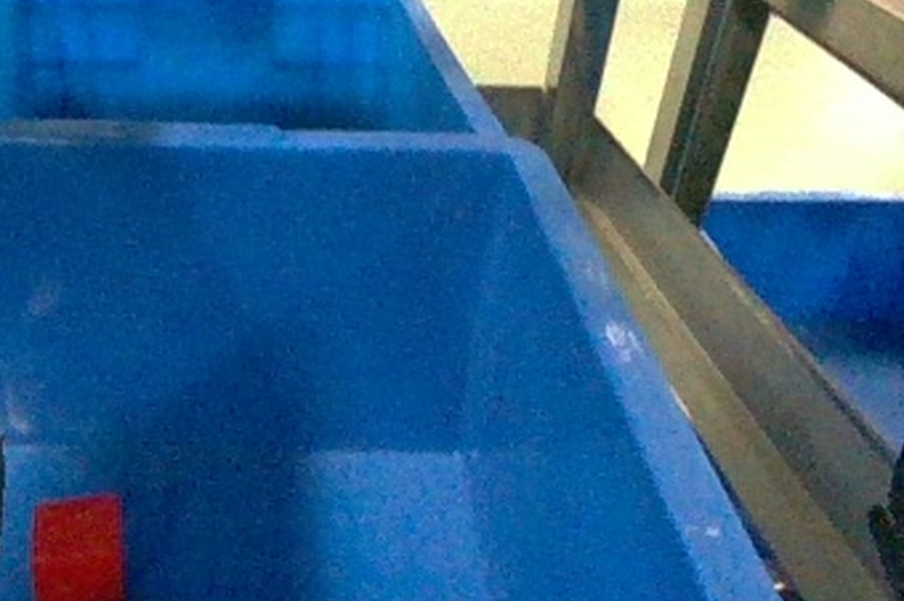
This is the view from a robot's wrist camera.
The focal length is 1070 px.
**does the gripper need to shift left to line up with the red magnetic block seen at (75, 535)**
yep

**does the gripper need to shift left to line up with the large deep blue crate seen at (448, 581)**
nope

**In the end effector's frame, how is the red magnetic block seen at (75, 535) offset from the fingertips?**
left by 0.124 m, down by 0.261 m, forward by 0.233 m

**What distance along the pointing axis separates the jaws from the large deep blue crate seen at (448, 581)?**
around 0.250 m

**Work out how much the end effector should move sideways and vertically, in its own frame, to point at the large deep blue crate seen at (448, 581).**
right by 0.030 m, down by 0.303 m

